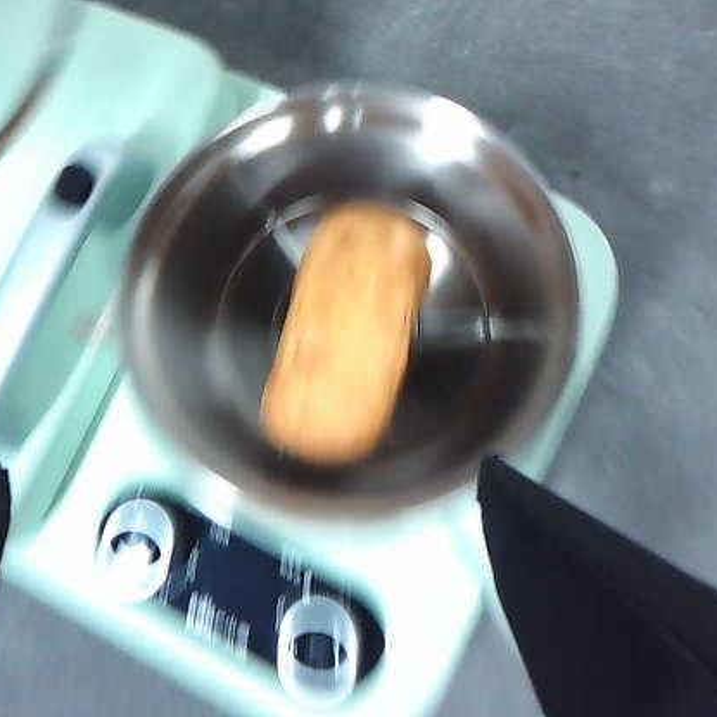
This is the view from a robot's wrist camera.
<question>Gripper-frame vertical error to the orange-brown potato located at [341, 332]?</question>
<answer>Down: 33 mm.</answer>
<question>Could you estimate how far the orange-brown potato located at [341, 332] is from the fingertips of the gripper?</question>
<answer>144 mm.</answer>
